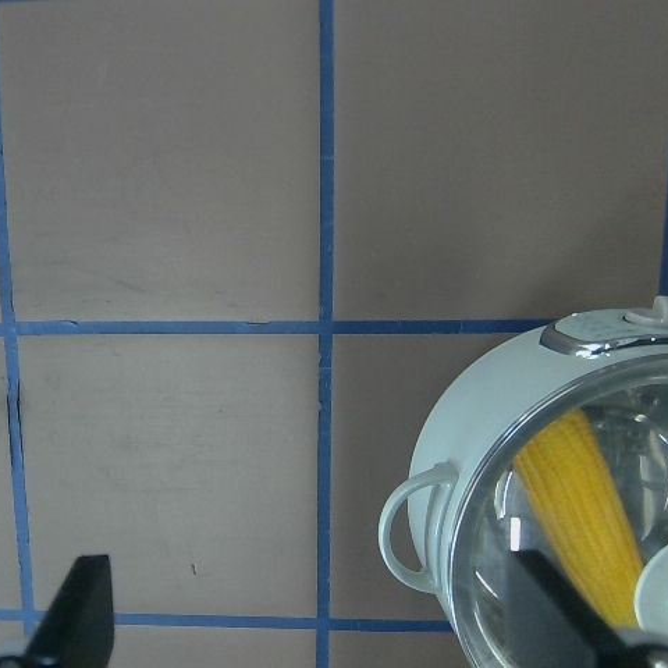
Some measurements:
Please find the distance between the lid @ (585, 486) and the gripper's fingertips. (in cm)
Answer: around 28.9cm
Do you need to move left to be aligned with the corn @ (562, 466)?
Answer: no
How far forward must the end effector still travel before its fingertips draw level with the corn? (in cm)
Answer: around 21.6cm
